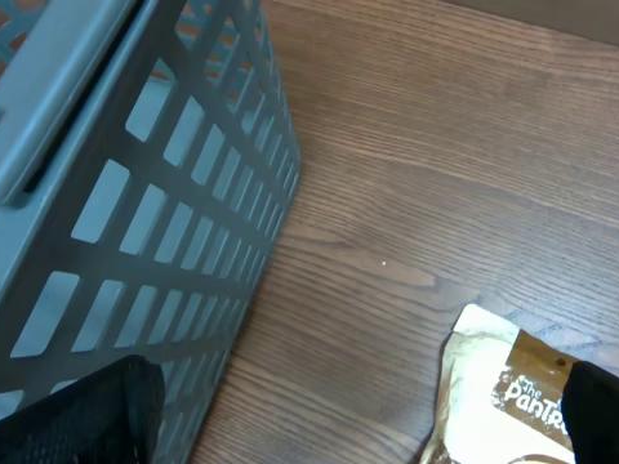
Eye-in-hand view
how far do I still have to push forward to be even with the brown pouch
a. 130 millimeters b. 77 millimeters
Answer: a.
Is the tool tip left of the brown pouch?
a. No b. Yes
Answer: b.
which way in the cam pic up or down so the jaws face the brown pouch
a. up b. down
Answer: b.
